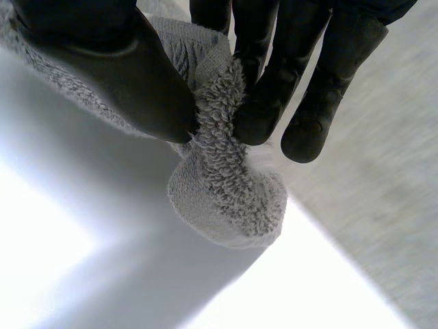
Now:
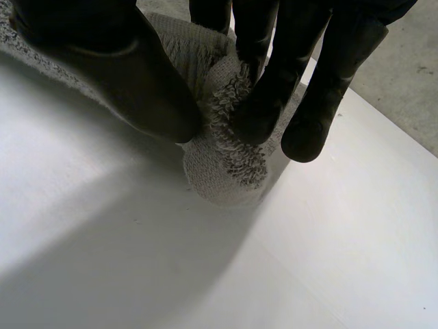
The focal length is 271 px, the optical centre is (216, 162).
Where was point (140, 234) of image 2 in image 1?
out of view
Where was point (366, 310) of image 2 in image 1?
out of view
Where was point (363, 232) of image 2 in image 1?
out of view
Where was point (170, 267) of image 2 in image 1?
out of view
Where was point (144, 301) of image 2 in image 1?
out of view
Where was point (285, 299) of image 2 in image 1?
out of view
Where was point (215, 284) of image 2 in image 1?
out of view
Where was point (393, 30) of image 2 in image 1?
[352, 175]
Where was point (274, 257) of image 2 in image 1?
out of view
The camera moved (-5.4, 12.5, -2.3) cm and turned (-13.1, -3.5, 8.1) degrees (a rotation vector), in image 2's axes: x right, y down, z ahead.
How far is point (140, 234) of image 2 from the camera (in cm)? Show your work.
Match in image 1: out of view, so can't triangulate
Estimated depth ≈ 14.8 cm
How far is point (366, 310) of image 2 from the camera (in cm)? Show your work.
Match in image 1: out of view, so can't triangulate
Estimated depth ≈ 18.8 cm
